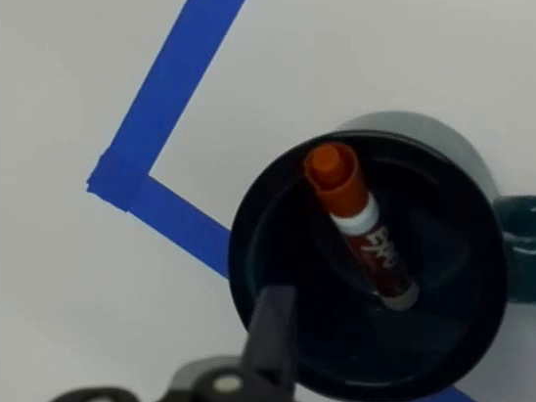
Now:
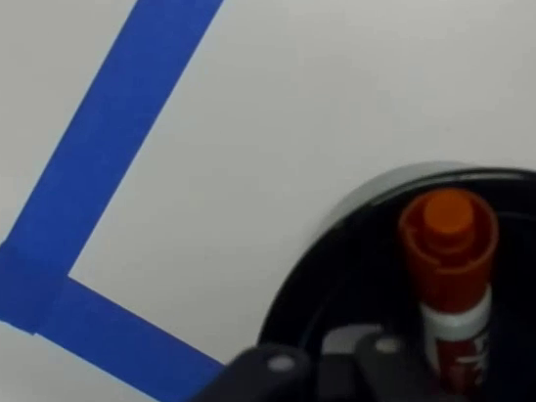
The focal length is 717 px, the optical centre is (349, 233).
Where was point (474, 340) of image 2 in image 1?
[367, 236]
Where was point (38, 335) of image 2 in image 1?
[129, 212]
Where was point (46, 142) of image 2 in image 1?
[135, 81]
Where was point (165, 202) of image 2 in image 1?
[212, 128]
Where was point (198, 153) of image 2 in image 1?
[234, 94]
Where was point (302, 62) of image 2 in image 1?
[307, 32]
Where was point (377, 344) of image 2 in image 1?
on the gripper
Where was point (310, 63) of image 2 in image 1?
[313, 33]
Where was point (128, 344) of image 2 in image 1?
[186, 224]
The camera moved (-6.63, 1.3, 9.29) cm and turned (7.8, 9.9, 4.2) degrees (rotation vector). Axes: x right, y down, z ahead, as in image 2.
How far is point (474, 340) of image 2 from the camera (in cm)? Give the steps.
Match in image 1: (367, 236)
Lens distortion: small
Corrected for the turn = (367, 236) rotated by (-7.8, -9.9, -4.2) degrees = (246, 338)
Disparity in x = 246 - 474 = -228 px
Pixels from centre = 246 - 349 = -103 px
Depth = (focal length · move right - pixels from centre · move ahead) / disparity = (717 · (-6.63) - (-103) · 9.29) / (-228) = (-4753.71 - (-956.87)) / (-228) = -3796.84 / (-228) = 16.7 cm
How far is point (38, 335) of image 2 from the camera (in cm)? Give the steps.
Match in image 1: (129, 212)
Lens distortion: small
Corrected for the turn = (129, 212) rotated by (-7.8, -9.9, -4.2) degrees = (-15, 334)
Disparity in x = -15 - 38 = -53 px
Pixels from centre = -15 - 349 = -364 px
Depth = (focal length · move right - pixels from centre · move ahead) / disparity = (717 · (-6.63) - (-364) · 9.29) / (-53) = (-4753.71 - (-3381.56)) / (-53) = -1372.15 / (-53) = 25.9 cm
